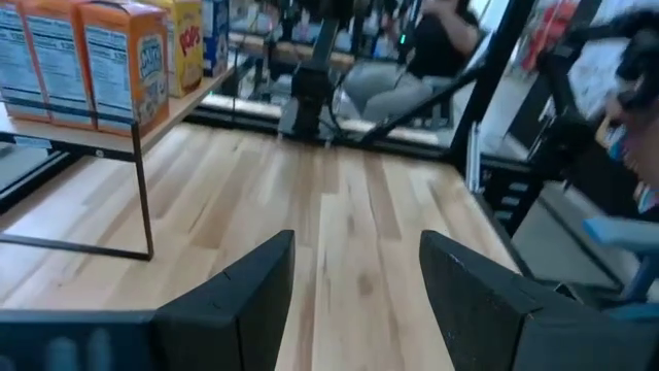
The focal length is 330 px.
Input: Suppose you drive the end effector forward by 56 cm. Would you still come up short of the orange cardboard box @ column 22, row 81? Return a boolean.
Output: False
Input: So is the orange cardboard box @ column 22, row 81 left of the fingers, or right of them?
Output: My answer: left.
